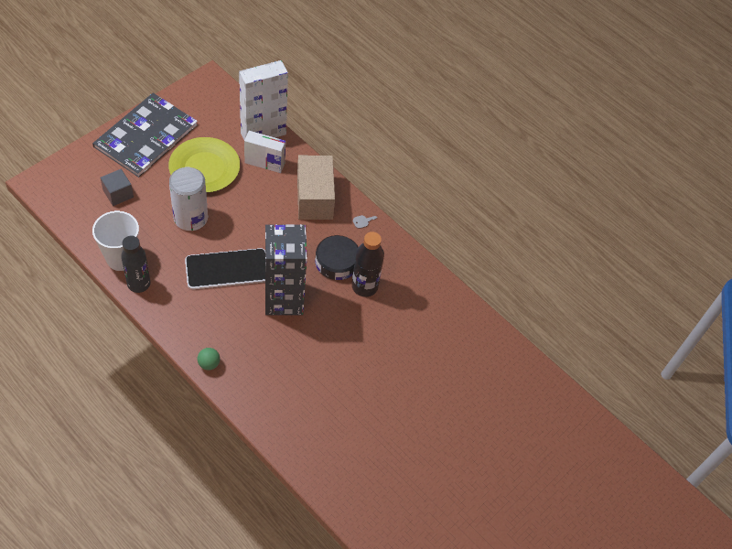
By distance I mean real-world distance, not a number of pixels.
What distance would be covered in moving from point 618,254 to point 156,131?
147.1cm

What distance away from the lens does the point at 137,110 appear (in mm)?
2061

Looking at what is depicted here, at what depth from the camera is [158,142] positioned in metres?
2.02

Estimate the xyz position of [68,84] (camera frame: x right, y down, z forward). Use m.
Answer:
(-0.916, -0.584, 3.069)

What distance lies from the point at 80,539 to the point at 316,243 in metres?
0.97

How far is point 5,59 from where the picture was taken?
3.10 m

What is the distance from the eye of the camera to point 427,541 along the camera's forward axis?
5.381 feet

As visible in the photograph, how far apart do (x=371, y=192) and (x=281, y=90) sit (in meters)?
1.02

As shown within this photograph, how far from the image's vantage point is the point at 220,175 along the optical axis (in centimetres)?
200.1

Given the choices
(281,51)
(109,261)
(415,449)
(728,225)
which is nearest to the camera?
(415,449)

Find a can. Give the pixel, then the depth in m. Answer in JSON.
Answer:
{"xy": [336, 257], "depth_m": 1.882}

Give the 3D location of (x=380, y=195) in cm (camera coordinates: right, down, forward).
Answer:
(4.2, -23.4, 294.6)

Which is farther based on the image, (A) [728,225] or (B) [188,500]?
(A) [728,225]

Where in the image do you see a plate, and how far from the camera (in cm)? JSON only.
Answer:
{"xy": [208, 160], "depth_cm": 201.8}

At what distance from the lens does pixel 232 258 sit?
1892 millimetres

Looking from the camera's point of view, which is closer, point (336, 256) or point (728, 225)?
point (336, 256)

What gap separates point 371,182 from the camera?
116.87 inches

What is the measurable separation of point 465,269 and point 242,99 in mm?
1070

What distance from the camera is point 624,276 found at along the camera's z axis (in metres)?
2.87
